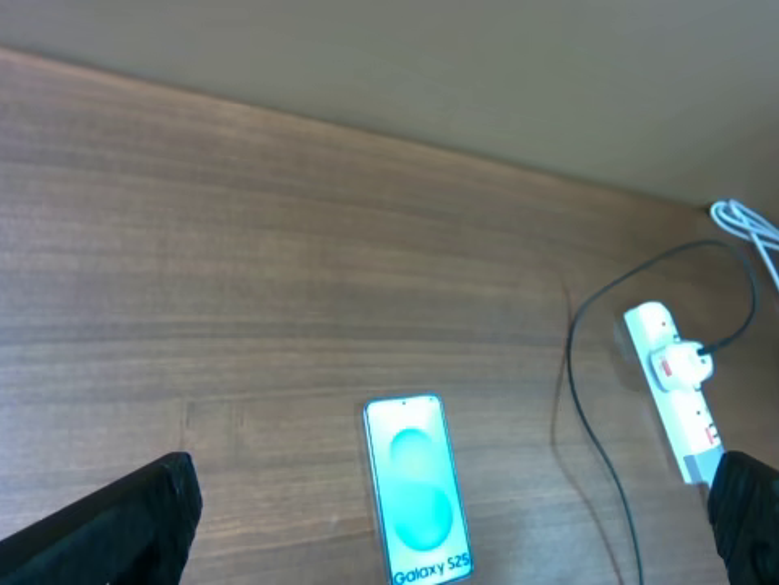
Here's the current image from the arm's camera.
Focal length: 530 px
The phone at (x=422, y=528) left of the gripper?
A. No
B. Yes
B.

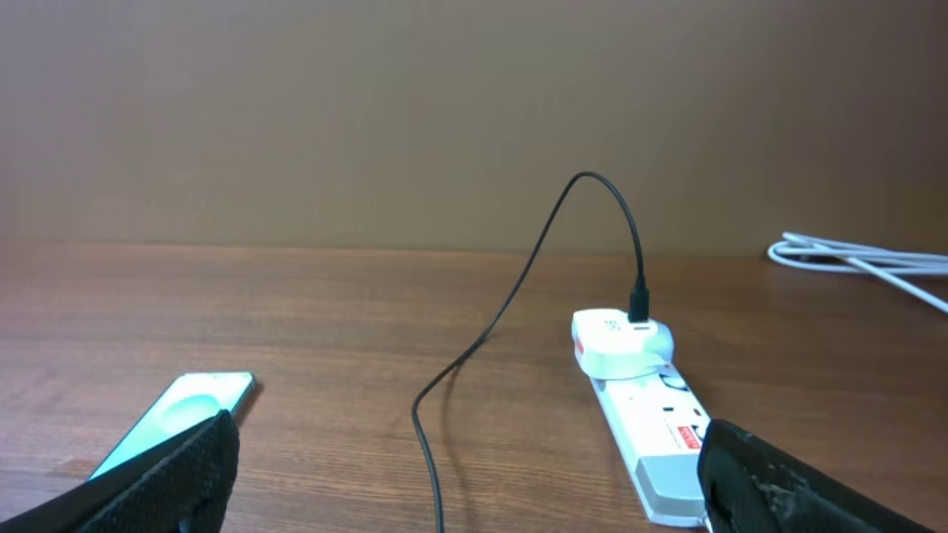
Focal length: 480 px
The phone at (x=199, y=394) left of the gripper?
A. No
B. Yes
B.

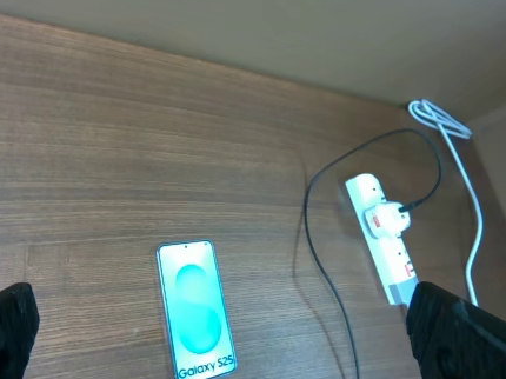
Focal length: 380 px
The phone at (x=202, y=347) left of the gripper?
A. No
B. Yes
B.

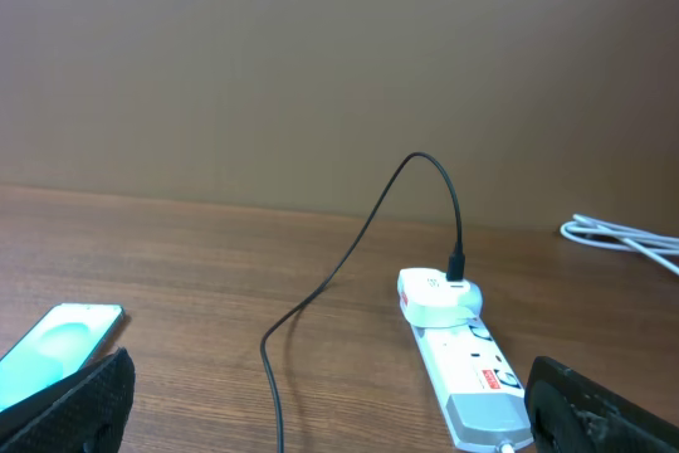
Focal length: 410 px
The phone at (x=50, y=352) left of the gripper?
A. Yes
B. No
A.

